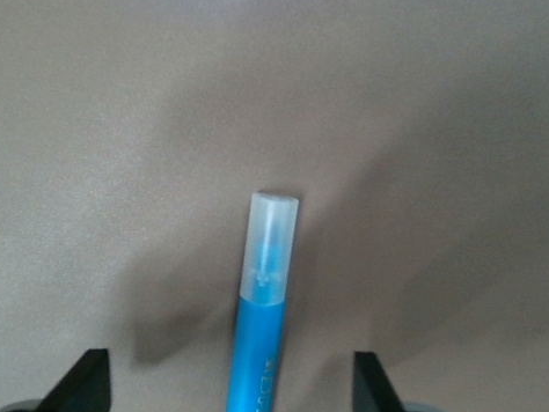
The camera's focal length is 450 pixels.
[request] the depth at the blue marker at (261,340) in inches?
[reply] ~6.2 inches
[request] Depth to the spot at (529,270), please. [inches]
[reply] ~6.3 inches
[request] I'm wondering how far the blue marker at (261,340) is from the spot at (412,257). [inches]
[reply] ~2.4 inches
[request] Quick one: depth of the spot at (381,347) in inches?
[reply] ~6.5 inches
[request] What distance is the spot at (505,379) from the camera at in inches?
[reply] ~6.6 inches
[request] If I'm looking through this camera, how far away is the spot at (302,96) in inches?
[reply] ~6.0 inches
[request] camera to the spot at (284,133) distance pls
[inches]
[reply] ~6.0 inches
